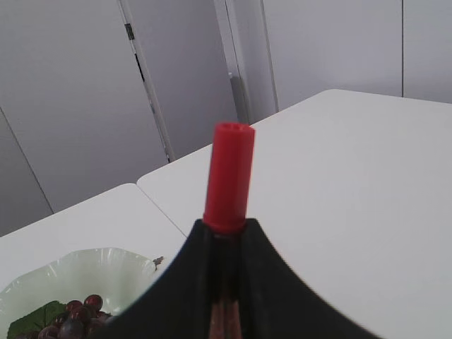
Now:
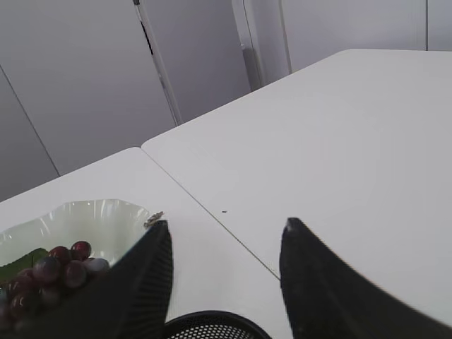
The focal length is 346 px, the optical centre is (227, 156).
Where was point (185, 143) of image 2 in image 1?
[179, 180]
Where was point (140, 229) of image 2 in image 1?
[147, 280]
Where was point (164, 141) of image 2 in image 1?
[159, 177]
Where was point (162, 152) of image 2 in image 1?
[158, 189]
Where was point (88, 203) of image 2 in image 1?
[95, 250]
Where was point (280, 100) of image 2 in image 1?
[268, 139]
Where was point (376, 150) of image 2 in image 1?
[358, 200]
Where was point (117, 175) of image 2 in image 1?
[114, 213]
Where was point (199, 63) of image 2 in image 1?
[189, 92]
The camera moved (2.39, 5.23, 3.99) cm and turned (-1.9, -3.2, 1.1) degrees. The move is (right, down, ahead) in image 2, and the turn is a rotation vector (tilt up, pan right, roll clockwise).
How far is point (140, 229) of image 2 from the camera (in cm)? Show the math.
In image 1: (147, 280)
Lens distortion: small
Without the rotation = (147, 280) rotated by (1.9, 3.2, -1.1) degrees = (170, 267)
Shift in y = 267 - 229 = 38 px
Pixels from centre = 267 - 156 = 111 px
Depth = (focal length * move down - pixels from centre * move ahead) / shift = (346 * 5.23 - 111 * 3.99) / 38 = (1809.58 - 442.89) / 38 = 1366.69 / 38 = 36.0 cm
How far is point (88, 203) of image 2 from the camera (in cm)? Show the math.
In image 1: (95, 250)
Lens distortion: small
Without the rotation = (95, 250) rotated by (1.9, 3.2, -1.1) degrees = (119, 238)
Shift in y = 238 - 203 = 35 px
Pixels from centre = 238 - 156 = 82 px
Depth = (focal length * move down - pixels from centre * move ahead) / shift = (346 * 5.23 - 82 * 3.99) / 35 = (1809.58 - 327.18) / 35 = 1482.4 / 35 = 42.4 cm
